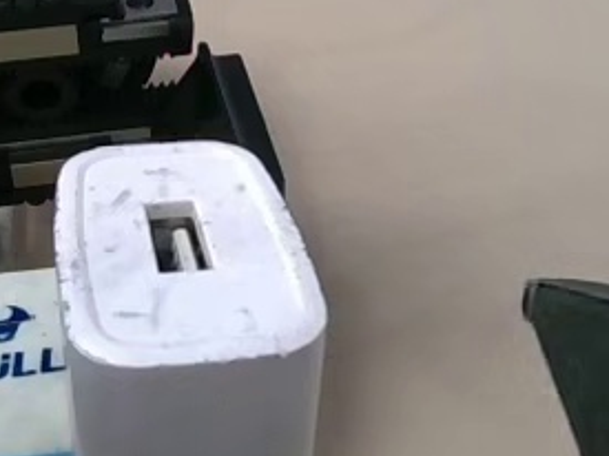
(1) Along the viewing direction, how far away is the spot at (x=153, y=74)? In metres, please.
Solution: 0.180 metres or so.
(2) Quick one: depth of the spot at (x=38, y=14)? In metres, please.
Solution: 0.153 metres, roughly.
(3) Say which is more distant from the camera: the spot at (x=43, y=355) or the spot at (x=382, y=450).
Solution: It would be the spot at (x=382, y=450).
